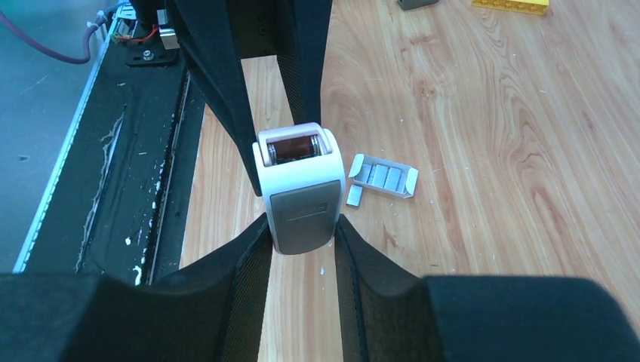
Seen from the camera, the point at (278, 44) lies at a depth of 0.161 m.
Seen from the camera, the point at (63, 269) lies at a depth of 0.312 m.
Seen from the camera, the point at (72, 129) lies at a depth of 0.394 m.
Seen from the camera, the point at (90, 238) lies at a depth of 0.327 m.
